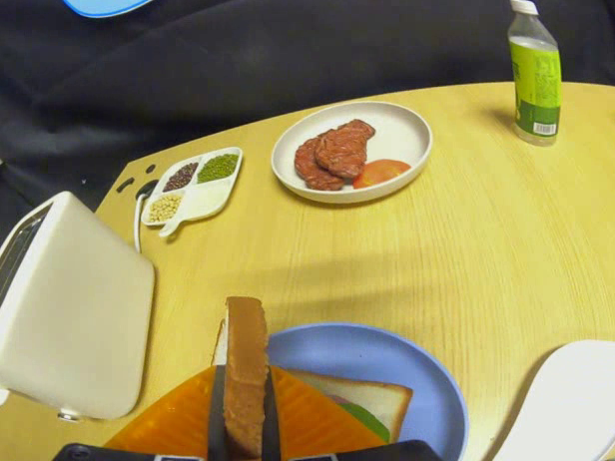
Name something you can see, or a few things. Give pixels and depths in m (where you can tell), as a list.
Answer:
- blue plate [389, 364]: 0.211 m
- desk [499, 248]: 0.260 m
- toaster [56, 310]: 0.193 m
- upright bread slice [246, 369]

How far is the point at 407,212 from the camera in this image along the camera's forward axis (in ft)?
1.067

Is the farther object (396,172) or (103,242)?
(396,172)

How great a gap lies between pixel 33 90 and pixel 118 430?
825 mm

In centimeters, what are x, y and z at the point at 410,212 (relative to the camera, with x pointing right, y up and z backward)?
(10.6, 2.2, -32.4)

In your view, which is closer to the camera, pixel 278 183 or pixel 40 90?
pixel 278 183

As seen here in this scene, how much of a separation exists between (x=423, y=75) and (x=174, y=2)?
459 mm

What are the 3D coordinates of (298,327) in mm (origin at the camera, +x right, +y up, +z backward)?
(-5, -80, -225)

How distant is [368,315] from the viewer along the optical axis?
25.9cm

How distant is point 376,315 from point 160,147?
645 mm

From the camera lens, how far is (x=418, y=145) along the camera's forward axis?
383 mm

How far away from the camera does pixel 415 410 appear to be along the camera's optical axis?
0.182 meters

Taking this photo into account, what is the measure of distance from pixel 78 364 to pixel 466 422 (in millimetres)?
288

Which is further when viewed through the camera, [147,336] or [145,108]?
[145,108]

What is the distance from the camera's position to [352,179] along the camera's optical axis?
0.373 meters

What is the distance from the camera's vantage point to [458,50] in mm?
450

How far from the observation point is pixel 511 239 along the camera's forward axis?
26.1cm

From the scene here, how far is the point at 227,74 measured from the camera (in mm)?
527
